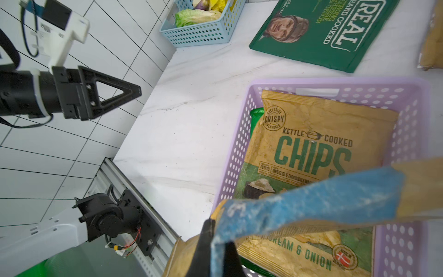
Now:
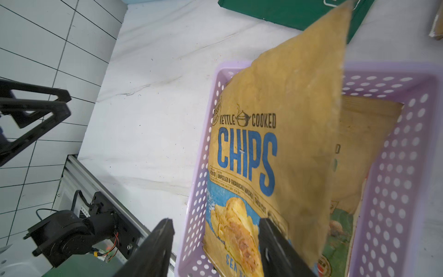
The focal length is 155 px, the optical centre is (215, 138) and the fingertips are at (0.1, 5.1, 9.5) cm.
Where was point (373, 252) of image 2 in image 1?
[393, 252]
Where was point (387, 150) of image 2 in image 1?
[394, 148]
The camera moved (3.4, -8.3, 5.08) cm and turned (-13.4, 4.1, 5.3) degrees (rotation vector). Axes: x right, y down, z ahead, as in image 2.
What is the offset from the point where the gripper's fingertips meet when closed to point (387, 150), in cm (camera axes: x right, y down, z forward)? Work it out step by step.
In image 1: (394, 148)
Lens distortion: small
Corrected for the turn = (394, 148) rotated by (13.4, -4.1, -5.3) degrees = (372, 97)
Shift in y = 97 - 150 = -53 px
Pixels from centre = 97 - 138 = -41 px
Depth = (focal length × move down - pixels from centre × move ahead) / shift = (155 × (-8.3) - (-41) × 5.08) / (-53) = (-1286.5 - (-208.28)) / (-53) = -1078.22 / (-53) = 20.3 cm
Right of the camera ≈ 22.5 cm
Down from the camera ≈ 1.4 cm
From the fingertips = (right, down, depth) - fingertips = (22.5, 1.4, 20.3) - (0.1, 5.1, 9.5) = (22.4, -3.7, 10.8) cm
Would the fingertips close on that exact spot? no
